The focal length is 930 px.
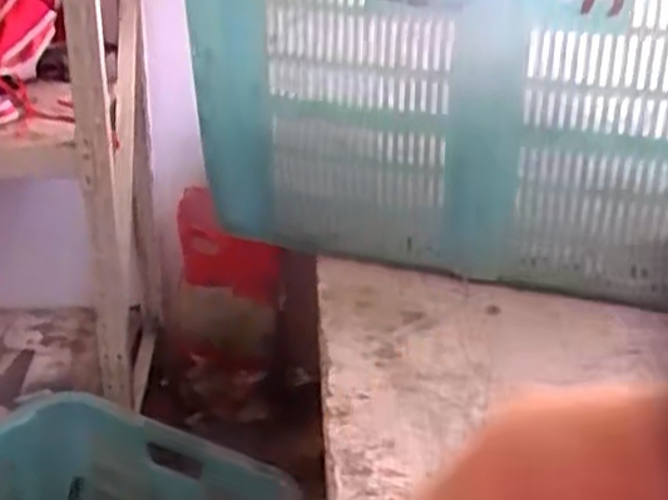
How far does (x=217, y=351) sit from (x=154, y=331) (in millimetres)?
233

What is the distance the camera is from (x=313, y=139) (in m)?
0.99

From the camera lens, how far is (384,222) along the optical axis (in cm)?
102.0

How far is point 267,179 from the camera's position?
1.04m

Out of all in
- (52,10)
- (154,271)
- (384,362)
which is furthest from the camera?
(154,271)

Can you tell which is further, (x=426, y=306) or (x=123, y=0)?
(x=123, y=0)

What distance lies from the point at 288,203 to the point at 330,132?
0.352 feet

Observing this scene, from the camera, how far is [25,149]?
5.087 feet

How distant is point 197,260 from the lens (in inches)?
83.33

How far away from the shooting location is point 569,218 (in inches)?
37.26

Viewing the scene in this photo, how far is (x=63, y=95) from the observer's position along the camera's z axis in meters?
1.77

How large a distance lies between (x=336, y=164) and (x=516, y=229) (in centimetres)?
20.1

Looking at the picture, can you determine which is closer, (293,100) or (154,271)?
(293,100)

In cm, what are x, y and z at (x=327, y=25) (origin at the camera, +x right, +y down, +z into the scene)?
(-0.7, -22.5, 93.5)

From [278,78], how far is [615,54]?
0.33m

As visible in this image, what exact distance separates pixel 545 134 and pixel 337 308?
0.27m

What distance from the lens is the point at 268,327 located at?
7.088 feet

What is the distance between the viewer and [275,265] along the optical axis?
6.418 ft

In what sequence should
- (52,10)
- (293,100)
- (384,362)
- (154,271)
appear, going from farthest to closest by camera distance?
(154,271), (52,10), (293,100), (384,362)

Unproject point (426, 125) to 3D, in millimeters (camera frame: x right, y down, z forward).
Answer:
(91, -122, 921)

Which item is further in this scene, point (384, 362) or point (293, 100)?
point (293, 100)

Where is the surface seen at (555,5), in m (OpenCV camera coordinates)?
(0.219, -0.242, 0.936)

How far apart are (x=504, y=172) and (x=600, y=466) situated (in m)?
0.81
